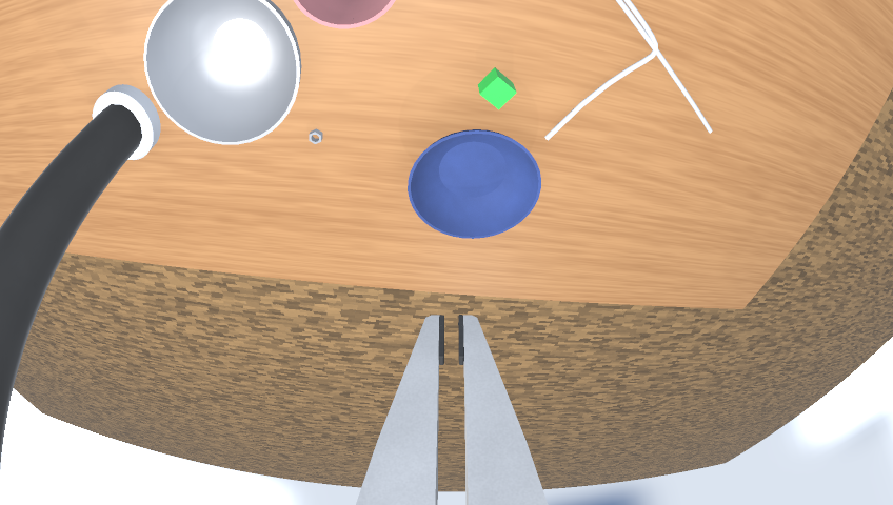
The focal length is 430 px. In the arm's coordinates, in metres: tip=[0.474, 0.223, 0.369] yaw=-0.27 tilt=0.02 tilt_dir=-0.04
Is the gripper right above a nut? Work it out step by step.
Nut: pixel (314, 139)
Going straight down, the gripper lands at: (443, 45)
Error right in the picture ≈ -0.133 m
Error up in the picture ≈ -0.091 m
Picture right, in the arm's axes = (cos(yaw), sin(yaw)) = (cos(-0.27), sin(-0.27)) = (0.964, -0.267)
Picture up, in the arm's axes = (-sin(yaw), cos(yaw)) = (0.267, 0.964)
Move = error right × picture right + error up × picture up = -0.133 × (0.964, -0.267) + (-0.091) × (0.267, 0.964) = (-0.153, -0.052) m
Target = tip + move = (0.474, 0.223) + (-0.153, -0.052) = (0.321, 0.171) m
Distance to move = √((-0.153)² + (-0.052)²) = 0.162 m
Lined up (within 0.02 m)? 0.162 ≥ 0.02, so no
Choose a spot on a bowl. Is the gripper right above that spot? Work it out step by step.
Bowl: pixel (474, 184)
Going straight down, the gripper lands at: (443, 45)
Error right in the picture ≈ 0.032 m
Error up in the picture ≈ -0.153 m
Picture right, in the arm's axes = (cos(yaw), sin(yaw)) = (cos(-0.27), sin(-0.27)) = (0.964, -0.267)
Picture up, in the arm's axes = (-sin(yaw), cos(yaw)) = (0.267, 0.964)
Move = error right × picture right + error up × picture up = 0.032 × (0.964, -0.267) + (-0.153) × (0.267, 0.964) = (-0.010, -0.156) m
Target = tip + move = (0.474, 0.223) + (-0.010, -0.156) = (0.464, 0.067) m
Distance to move = √((-0.010)² + (-0.156)²) = 0.156 m
Lined up (within 0.02 m)? 0.156 ≥ 0.02, so no
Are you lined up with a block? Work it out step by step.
Block: pixel (496, 88)
Going straight down, the gripper lands at: (443, 45)
Error right in the picture ≈ 0.046 m
Error up in the picture ≈ -0.033 m
Picture right, in the arm's axes = (cos(yaw), sin(yaw)) = (cos(-0.27), sin(-0.27)) = (0.964, -0.267)
Picture up, in the arm's axes = (-sin(yaw), cos(yaw)) = (0.267, 0.964)
Move = error right × picture right + error up × picture up = 0.046 × (0.964, -0.267) + (-0.033) × (0.267, 0.964) = (0.036, -0.044) m
Target = tip + move = (0.474, 0.223) + (0.036, -0.044) = (0.510, 0.179) m
Distance to move = √(0.036² + (-0.044)²) = 0.057 m
Lined up (within 0.02 m)? 0.057 ≥ 0.02, so no
